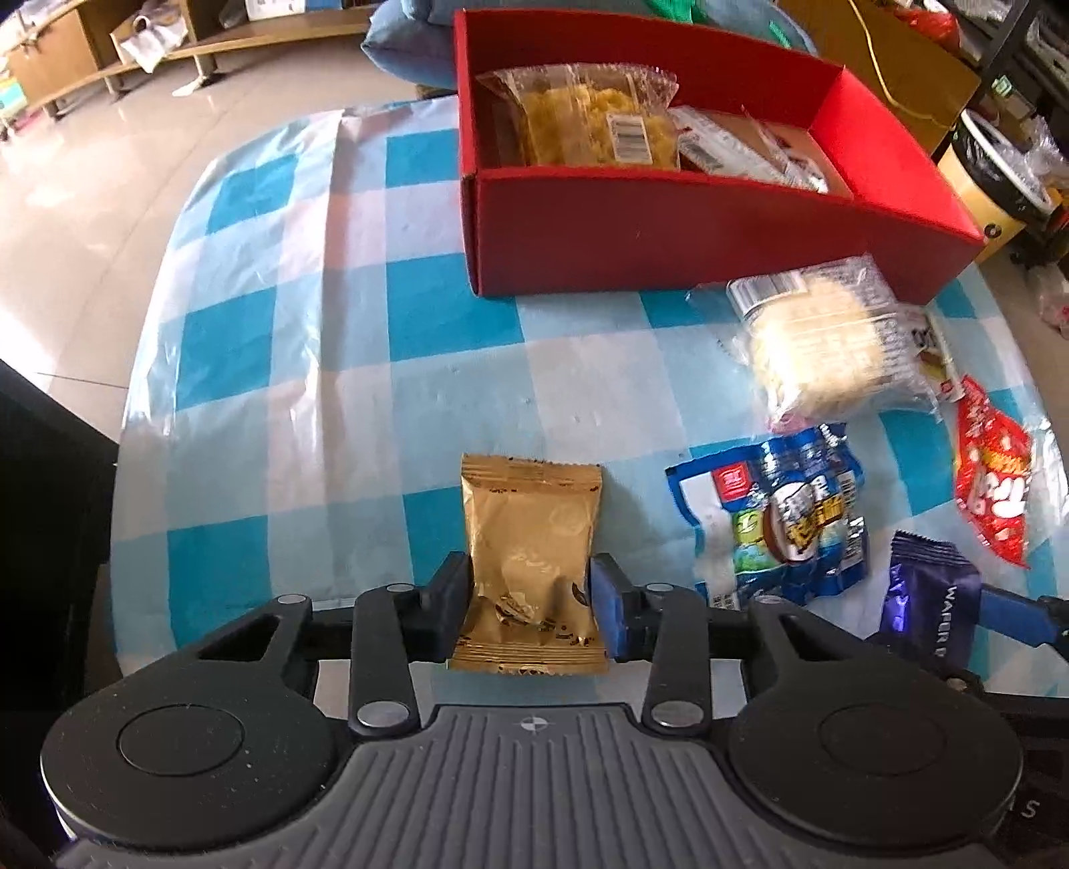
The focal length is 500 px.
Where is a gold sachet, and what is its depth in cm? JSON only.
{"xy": [528, 562], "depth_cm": 15.0}
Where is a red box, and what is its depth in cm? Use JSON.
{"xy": [642, 248], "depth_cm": 19.1}
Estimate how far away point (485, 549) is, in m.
0.151
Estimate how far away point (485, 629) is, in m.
0.144
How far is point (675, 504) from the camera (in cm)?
18.8
